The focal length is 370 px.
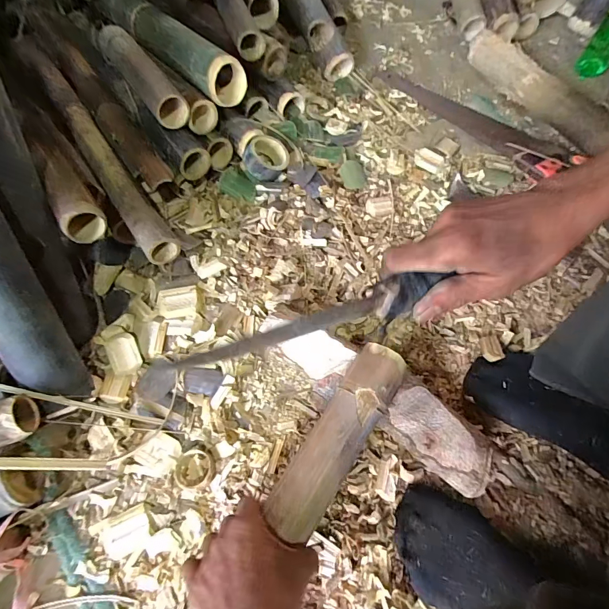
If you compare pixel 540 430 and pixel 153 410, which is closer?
pixel 540 430

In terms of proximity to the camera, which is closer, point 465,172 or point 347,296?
point 347,296

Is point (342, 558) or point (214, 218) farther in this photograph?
point (214, 218)

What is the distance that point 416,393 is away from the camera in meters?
0.462

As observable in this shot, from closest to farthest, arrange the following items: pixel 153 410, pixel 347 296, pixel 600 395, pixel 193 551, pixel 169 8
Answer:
pixel 600 395, pixel 193 551, pixel 153 410, pixel 347 296, pixel 169 8

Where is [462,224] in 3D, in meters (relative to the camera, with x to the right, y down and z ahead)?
(0.117, -0.059, 0.274)

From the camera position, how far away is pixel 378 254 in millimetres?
602

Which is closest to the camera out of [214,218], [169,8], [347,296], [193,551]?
[193,551]

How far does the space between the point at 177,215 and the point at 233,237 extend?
111mm

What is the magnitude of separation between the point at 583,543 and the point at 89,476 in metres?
0.602

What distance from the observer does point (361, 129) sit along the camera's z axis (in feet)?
2.382

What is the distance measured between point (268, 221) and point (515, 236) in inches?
16.98

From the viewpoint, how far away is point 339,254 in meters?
0.606

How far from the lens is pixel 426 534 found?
42.0 centimetres

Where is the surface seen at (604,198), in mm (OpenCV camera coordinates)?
(218, -77, 267)

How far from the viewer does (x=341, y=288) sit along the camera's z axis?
578 millimetres

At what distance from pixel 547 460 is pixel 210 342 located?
1.550ft

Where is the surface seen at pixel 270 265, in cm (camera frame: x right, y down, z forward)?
(-5.6, -6.3, 60.3)

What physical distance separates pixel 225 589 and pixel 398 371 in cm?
26.6

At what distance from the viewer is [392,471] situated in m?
0.466

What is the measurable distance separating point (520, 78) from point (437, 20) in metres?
0.319

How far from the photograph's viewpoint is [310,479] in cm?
38.4

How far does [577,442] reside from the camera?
437mm
